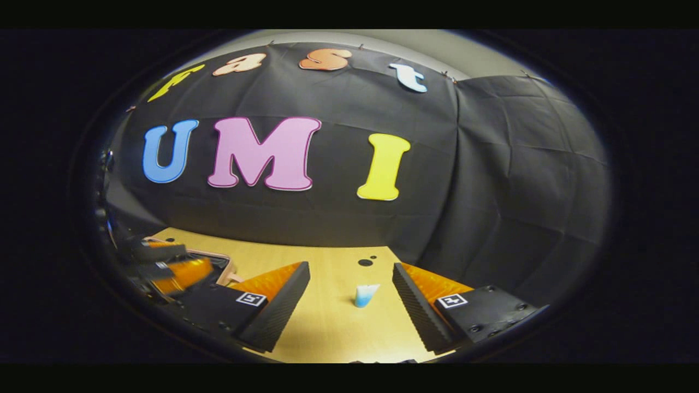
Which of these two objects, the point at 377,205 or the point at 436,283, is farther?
the point at 377,205

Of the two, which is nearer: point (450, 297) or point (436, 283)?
point (450, 297)

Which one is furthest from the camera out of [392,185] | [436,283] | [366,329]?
[392,185]

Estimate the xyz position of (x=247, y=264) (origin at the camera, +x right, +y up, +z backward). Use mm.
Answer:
(-355, -215, -452)

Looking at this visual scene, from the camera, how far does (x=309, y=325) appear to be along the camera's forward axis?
0.868 ft

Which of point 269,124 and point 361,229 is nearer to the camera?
point 269,124

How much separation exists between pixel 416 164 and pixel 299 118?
46.4 cm

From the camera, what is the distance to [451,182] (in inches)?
26.36

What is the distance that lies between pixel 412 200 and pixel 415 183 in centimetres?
8.0

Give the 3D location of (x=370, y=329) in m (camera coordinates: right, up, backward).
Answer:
(0.046, -0.306, -0.267)

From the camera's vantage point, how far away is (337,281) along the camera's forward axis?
0.456 m

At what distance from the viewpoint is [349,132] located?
0.477 m

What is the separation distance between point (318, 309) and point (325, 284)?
111mm

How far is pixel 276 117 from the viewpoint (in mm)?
393

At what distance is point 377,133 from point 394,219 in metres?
0.393

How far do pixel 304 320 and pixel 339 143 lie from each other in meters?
0.571

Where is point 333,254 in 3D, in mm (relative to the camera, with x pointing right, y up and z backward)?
(-64, -196, -622)

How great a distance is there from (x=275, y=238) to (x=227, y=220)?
0.725 feet

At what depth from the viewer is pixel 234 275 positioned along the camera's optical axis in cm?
33.8

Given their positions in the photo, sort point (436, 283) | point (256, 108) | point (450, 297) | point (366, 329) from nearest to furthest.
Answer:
point (450, 297), point (436, 283), point (366, 329), point (256, 108)

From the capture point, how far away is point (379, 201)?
2.033ft

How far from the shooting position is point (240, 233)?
55.0cm

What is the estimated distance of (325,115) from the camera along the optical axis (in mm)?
432
